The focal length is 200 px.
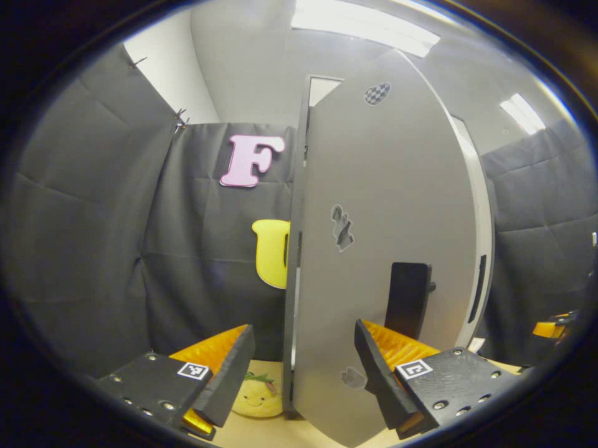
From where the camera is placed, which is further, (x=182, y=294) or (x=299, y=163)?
(x=182, y=294)

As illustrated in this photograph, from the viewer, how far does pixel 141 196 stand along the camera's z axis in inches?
29.49

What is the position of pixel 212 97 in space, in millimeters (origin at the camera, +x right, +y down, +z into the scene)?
(-1204, -1981, 2010)

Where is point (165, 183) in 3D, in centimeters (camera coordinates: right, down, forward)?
(-72.1, -24.6, 87.6)

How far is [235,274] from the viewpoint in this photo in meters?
0.834

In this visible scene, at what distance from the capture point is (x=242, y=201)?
938mm

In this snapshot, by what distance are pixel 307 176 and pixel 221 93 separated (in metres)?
2.689

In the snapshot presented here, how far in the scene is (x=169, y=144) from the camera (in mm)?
924

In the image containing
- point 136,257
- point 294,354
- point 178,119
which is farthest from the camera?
point 178,119

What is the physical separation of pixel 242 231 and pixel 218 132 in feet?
2.381

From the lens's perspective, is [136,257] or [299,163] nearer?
[299,163]

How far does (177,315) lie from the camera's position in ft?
2.350

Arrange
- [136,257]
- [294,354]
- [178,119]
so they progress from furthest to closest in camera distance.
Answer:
[178,119]
[136,257]
[294,354]

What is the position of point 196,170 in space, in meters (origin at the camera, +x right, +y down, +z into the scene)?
(-0.554, -0.326, 0.937)

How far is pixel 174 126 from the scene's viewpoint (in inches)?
37.27

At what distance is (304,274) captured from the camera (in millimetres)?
325

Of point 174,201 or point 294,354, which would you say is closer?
point 294,354

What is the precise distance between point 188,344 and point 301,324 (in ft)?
2.691

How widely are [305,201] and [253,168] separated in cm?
75.7

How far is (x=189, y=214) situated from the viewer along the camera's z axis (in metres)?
0.866

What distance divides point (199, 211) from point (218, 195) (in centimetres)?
13.3

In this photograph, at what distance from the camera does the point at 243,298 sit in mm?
813

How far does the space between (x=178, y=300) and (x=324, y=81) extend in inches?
44.30
